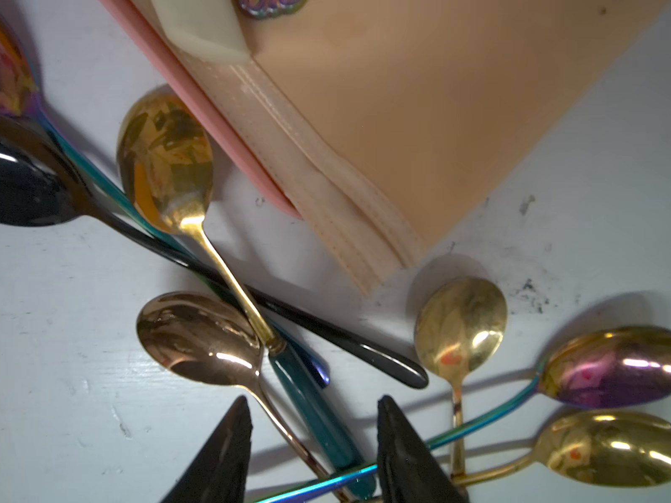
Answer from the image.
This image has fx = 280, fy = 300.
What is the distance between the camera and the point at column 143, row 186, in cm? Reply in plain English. In this image, the depth of the point at column 143, row 186 is roughly 9.2 centimeters.
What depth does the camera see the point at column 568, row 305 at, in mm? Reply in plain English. The point at column 568, row 305 lies at roughly 136 millimeters from the camera.
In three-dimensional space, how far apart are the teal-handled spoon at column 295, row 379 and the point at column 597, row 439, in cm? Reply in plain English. The distance of the teal-handled spoon at column 295, row 379 from the point at column 597, row 439 is about 13.8 centimeters.
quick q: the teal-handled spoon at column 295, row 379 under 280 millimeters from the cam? Yes
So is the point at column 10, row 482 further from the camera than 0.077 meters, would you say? Yes
